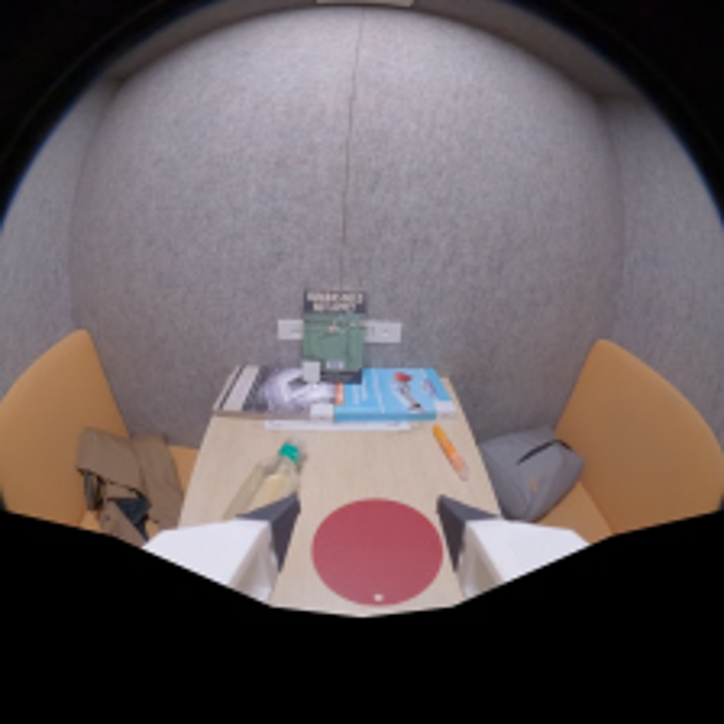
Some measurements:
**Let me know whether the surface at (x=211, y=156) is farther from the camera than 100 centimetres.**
No

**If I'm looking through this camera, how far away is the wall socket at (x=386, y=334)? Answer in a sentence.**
It's about 67.8 centimetres away.

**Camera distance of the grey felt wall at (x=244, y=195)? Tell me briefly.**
Depth: 50.5 centimetres.

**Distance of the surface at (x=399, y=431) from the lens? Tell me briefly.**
About 55.0 centimetres.

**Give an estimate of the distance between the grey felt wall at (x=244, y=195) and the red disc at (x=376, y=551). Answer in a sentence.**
It comes to 71.1 centimetres.

